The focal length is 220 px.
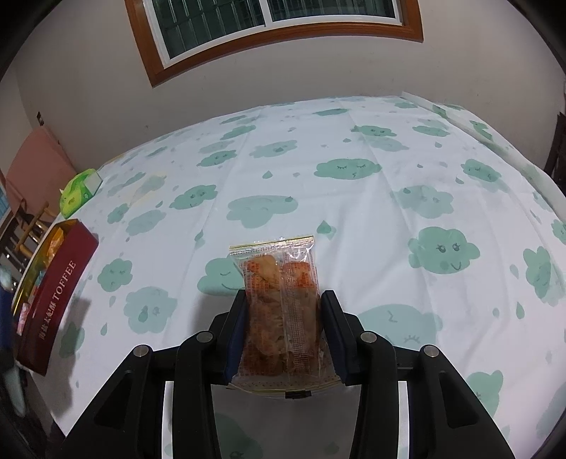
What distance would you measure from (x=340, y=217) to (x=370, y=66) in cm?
111.1

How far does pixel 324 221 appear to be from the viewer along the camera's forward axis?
17.5cm

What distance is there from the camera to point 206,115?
1.097m

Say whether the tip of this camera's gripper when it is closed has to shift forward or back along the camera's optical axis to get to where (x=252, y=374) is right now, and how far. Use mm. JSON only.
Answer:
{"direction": "back", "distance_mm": 37}

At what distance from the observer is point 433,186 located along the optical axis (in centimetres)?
17.9

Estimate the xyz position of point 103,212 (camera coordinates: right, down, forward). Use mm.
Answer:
(-343, -50, 304)

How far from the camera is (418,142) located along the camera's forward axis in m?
0.242

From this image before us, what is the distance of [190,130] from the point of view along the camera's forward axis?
48.3cm

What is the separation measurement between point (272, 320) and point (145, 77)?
5.152ft

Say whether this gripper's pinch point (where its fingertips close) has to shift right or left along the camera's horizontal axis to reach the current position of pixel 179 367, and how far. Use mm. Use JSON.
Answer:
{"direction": "left", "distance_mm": 36}

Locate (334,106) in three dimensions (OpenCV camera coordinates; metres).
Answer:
(0.106, -0.279, 0.390)

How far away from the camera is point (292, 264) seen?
0.412ft

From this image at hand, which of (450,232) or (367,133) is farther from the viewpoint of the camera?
(367,133)

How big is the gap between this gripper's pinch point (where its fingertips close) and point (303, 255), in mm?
28

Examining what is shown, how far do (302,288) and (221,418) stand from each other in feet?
0.306

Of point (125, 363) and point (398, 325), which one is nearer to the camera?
point (125, 363)

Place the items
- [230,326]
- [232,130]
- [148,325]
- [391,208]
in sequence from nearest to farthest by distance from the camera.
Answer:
[230,326] < [148,325] < [391,208] < [232,130]

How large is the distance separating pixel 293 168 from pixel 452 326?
0.217 m

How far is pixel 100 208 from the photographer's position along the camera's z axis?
1.054ft

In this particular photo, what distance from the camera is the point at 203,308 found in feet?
0.468

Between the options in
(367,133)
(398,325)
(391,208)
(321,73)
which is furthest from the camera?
(321,73)

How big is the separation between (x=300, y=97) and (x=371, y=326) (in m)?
1.173

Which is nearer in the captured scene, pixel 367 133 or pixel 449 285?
pixel 449 285

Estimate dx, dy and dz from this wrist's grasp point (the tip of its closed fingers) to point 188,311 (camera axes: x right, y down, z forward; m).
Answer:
(-0.072, 0.018, 0.013)

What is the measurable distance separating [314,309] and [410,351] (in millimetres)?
54

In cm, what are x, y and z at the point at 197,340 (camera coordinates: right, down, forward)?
(-3.3, 3.9, 7.2)

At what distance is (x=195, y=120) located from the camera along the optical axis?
3.690 ft
